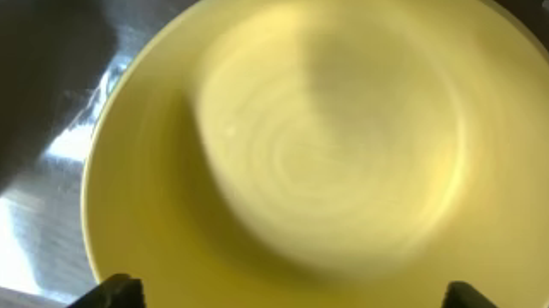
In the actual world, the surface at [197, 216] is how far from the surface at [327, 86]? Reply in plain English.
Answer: I get 5.7 centimeters.
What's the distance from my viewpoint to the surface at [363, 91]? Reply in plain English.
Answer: Approximately 17.0 centimeters.
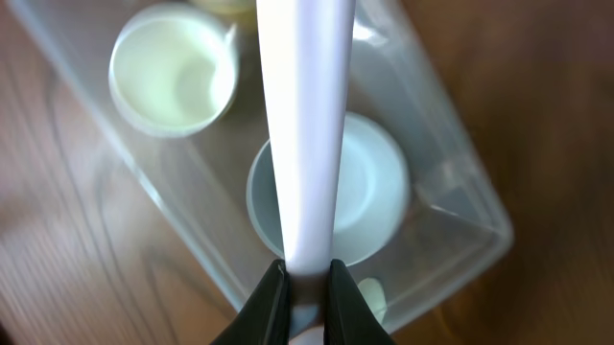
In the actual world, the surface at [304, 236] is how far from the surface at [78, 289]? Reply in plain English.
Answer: I get 31.3 centimeters.
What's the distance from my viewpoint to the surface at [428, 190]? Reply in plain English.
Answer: Approximately 30.7 centimeters.
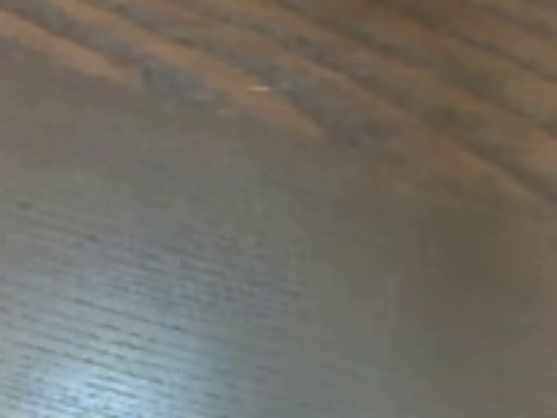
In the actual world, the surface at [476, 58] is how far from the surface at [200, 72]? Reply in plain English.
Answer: I get 8.9 centimeters.
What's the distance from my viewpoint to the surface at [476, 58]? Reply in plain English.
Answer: Approximately 28.9 centimeters.
